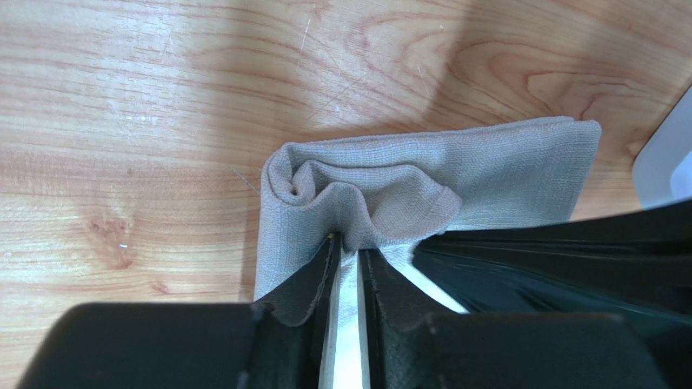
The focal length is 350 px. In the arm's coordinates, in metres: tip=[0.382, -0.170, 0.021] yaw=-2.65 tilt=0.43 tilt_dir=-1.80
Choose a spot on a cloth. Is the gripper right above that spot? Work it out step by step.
Cloth: pixel (390, 189)
Spot straight below the gripper: (342, 228)
Offset right in the image ≈ 0.018 m
Offset up in the image ≈ 0.022 m
Image right, in the arm's axes = (cos(yaw), sin(yaw)) = (cos(-2.65), sin(-2.65)) = (-0.882, -0.472)
Image up, in the arm's axes = (-sin(yaw), cos(yaw)) = (0.472, -0.882)
Move = offset right × image right + offset up × image up = 0.018 × (-0.882, -0.472) + 0.022 × (0.472, -0.882) = (-0.005, -0.028) m
Target = tip + move = (0.382, -0.170) + (-0.005, -0.028) = (0.377, -0.198) m
Distance to move = √((-0.005)² + (-0.028)²) = 0.028 m
Lined up (within 0.02 m)? 0.028 ≥ 0.02, so no
